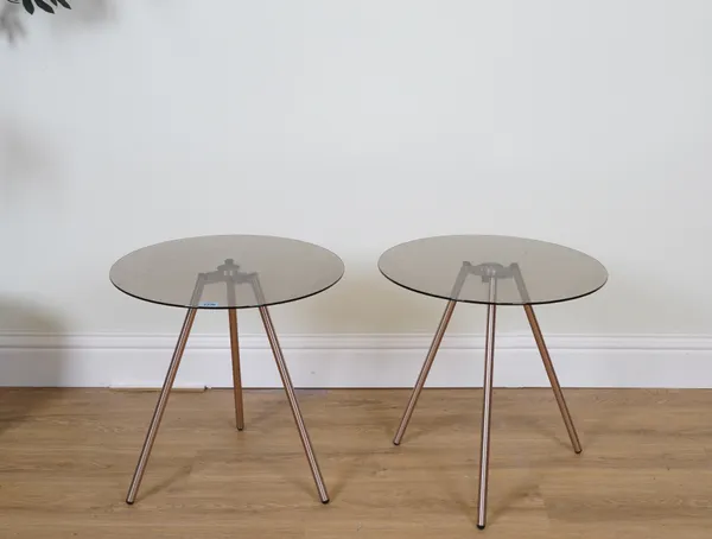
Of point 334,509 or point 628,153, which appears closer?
point 334,509

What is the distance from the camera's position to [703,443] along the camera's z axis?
2.27 metres

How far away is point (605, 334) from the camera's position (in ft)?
8.45

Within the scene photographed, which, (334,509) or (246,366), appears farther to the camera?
(246,366)

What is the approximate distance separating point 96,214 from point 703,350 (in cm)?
191

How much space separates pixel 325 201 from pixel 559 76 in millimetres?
763

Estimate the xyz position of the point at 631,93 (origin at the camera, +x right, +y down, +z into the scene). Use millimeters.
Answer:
(796, -508, 2371)

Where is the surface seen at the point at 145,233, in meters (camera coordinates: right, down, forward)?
(-0.63, -0.11, 2.47)

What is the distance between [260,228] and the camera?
8.09ft

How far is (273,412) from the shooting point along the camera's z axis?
2.44 metres

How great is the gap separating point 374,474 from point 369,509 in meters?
0.16

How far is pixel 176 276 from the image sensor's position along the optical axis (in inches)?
75.9

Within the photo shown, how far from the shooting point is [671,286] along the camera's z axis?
2.54 meters

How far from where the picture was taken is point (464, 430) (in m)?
2.34

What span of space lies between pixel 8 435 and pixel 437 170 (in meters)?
1.42

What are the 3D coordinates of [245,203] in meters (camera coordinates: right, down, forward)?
(-0.33, -0.20, 2.45)

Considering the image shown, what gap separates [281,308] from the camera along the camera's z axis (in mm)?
2557

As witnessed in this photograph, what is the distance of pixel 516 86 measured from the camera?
2355 mm

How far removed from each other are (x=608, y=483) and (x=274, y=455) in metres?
0.86

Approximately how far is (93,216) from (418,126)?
3.29ft

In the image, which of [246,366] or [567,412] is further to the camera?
[246,366]
